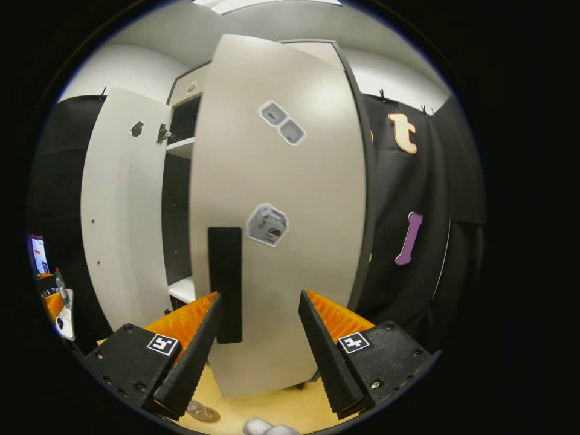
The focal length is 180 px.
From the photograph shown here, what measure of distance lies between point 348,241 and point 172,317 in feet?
0.801

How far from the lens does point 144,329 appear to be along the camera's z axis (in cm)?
5.2

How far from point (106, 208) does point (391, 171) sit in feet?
3.415

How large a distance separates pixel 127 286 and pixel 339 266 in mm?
482

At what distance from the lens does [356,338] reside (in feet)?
0.225

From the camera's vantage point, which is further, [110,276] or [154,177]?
[154,177]

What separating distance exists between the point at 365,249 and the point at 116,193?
50.6 cm

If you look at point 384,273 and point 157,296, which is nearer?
point 157,296

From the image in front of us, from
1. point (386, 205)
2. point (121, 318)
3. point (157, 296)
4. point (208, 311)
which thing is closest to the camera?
point (208, 311)

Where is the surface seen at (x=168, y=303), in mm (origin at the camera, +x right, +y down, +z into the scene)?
(-366, 302, 409)

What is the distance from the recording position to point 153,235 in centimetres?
37.6

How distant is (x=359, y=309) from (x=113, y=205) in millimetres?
1129

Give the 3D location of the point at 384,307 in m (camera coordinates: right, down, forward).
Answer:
(0.575, 0.541, 0.793)

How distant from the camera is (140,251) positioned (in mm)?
332

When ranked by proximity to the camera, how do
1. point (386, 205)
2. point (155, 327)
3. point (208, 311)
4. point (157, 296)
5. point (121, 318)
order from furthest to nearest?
point (386, 205) → point (157, 296) → point (121, 318) → point (208, 311) → point (155, 327)

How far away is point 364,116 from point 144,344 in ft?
1.297

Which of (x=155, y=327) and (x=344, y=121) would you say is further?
(x=344, y=121)

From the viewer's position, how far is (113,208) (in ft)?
0.819

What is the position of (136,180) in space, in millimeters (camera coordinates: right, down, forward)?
(-353, -112, 306)

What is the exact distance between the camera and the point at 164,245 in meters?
0.419

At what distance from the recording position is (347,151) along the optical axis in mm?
248

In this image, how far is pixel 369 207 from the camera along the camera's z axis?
261 mm

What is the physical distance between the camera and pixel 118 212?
26.3cm
